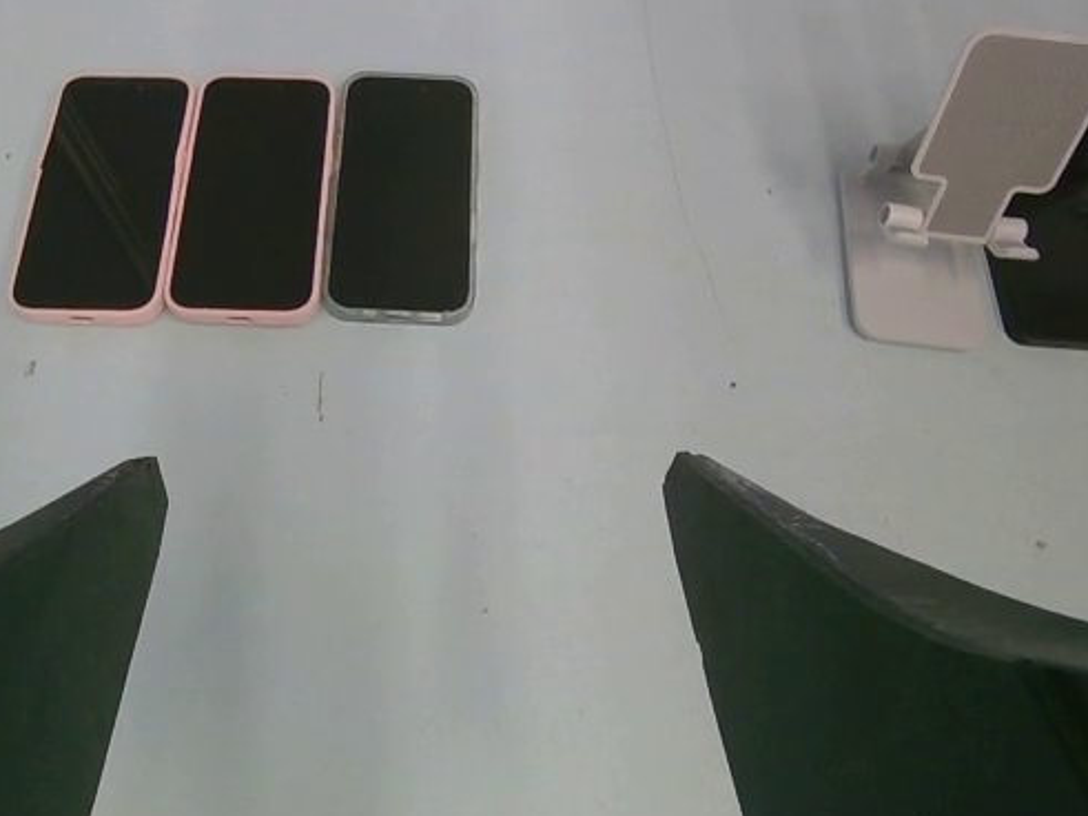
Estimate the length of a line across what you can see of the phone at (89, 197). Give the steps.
Physical span ≈ 7.3 cm
Edges: (34, 190), (173, 208)
Span in pixels = √((173 − 34)² + (208 − 190)²) = 140 px
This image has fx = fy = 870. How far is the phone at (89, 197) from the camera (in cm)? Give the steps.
Distance from the camera = focal length × physical span ÷ span in pixels = 870 × 7.3 ÷ 140 = 45.4 cm
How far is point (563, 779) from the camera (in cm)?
34.1
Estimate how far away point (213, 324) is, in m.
0.419
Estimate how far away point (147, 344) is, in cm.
41.3
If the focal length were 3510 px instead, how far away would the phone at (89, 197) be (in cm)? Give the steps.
Distance from the camera = focal length × physical span ÷ span in pixels = 3510 × 7.3 ÷ 140 = 183.0 cm
